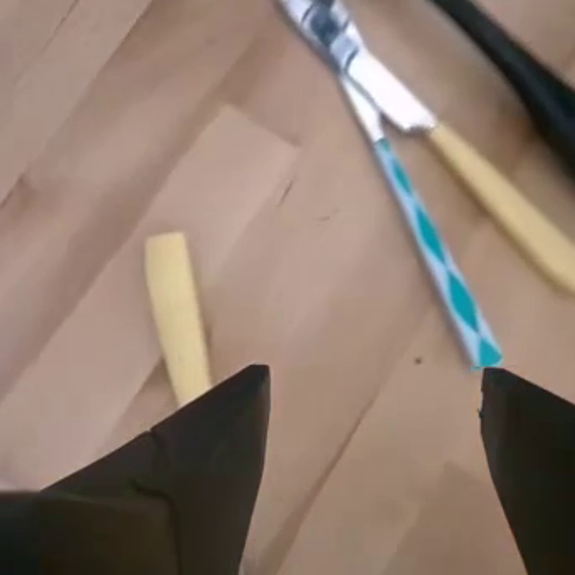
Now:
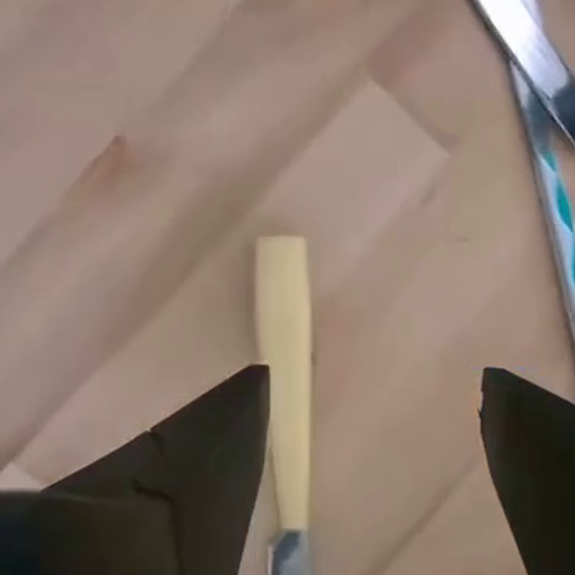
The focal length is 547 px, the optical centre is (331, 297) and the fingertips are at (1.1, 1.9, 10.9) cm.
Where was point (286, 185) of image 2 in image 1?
[166, 194]
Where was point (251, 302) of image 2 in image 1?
[148, 292]
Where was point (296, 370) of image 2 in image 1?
[190, 342]
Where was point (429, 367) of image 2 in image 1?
[314, 327]
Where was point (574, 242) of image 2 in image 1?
[416, 208]
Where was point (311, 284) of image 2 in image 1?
[196, 270]
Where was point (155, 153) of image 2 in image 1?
[52, 186]
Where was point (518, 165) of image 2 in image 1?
[359, 151]
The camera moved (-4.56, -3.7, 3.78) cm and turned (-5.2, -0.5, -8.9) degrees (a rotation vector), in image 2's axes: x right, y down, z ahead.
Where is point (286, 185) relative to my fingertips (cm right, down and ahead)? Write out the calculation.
Match in image 1: (166, 194)
Lens distortion: small
With the camera's turn undone = (166, 194) rotated by (5.2, 0.5, 8.9) degrees = (190, 117)
Disparity in x = 190 - 286 = -96 px
Pixels from centre = 190 - 331 = -141 px
Depth = (focal length × move right - pixels from centre × move ahead) / disparity = (547 × (-4.56) - (-141) × 3.78) / (-96) = (-2494.32 - (-532.98)) / (-96) = -1961.34 / (-96) = 20.4 cm
Right of the camera = (x - centre x) × depth / focal length = (286 - 331) × 20.4 / 547 = -1.7 cm
Down from the camera = (y - centre y) × depth / focal length = (185 - 297) × 20.4 / 547 = -4.2 cm
From the fingertips = (right, down, depth) - fingertips = (-1.7, -4.2, 20.4) - (1.1, 1.9, 10.9) = (-2.8, -6.1, 9.5) cm
Between the fingers? no
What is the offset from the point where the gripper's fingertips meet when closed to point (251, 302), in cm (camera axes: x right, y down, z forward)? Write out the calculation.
Match in image 1: (148, 292)
Lens distortion: small
With the camera's turn undone = (148, 292) rotated by (5.2, 0.5, 8.9) degrees = (159, 214)
Disparity in x = 159 - 251 = -92 px
Pixels from centre = 159 - 331 = -172 px
Depth = (focal length × move right - pixels from centre × move ahead) / disparity = (547 × (-4.56) - (-172) × 3.78) / (-92) = (-2494.32 - (-650.16)) / (-92) = -1844.16 / (-92) = 20.0 cm
Right of the camera = (x - centre x) × depth / focal length = (251 - 331) × 20.0 / 547 = -2.9 cm
Down from the camera = (y - centre y) × depth / focal length = (302 - 297) × 20.0 / 547 = 0.2 cm
From the fingertips = (right, down, depth) - fingertips = (-2.9, 0.2, 20.0) - (1.1, 1.9, 10.9) = (-4.0, -1.7, 9.1) cm
Between the fingers? no
